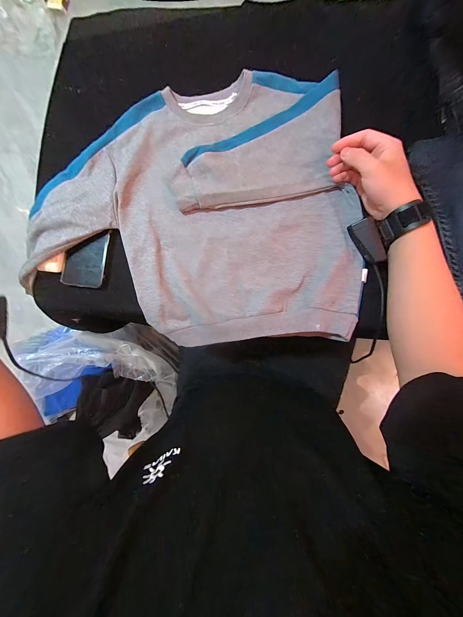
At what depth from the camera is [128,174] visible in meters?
0.371

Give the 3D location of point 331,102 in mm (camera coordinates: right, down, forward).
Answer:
(159, -327, 333)

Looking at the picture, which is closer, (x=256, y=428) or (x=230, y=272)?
(x=230, y=272)

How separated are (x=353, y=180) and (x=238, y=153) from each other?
0.196 meters

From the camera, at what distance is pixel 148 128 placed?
14.95 inches

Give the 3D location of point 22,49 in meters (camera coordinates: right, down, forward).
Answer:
(-1.342, -1.662, 1.350)

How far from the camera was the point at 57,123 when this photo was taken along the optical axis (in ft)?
1.375

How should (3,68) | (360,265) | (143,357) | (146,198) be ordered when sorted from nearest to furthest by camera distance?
(360,265), (146,198), (143,357), (3,68)

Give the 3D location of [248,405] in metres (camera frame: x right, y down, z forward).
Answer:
(0.037, 0.205, 0.443)

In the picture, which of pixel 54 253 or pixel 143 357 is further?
pixel 143 357

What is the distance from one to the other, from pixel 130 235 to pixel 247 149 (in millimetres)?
251

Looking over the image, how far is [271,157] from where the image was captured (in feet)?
1.196

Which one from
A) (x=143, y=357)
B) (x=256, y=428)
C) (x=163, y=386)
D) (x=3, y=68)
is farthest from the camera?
(x=3, y=68)

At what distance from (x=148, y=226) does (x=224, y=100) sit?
266 millimetres

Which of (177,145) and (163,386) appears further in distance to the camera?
(163,386)

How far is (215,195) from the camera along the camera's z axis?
0.345 metres

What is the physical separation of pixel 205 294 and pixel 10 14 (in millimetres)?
2410

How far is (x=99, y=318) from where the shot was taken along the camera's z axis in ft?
1.830

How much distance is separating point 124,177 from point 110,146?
80mm

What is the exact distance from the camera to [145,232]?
362 millimetres

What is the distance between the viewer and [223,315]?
1.135 feet

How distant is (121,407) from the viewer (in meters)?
0.606

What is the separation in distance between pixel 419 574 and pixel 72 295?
2.278 feet
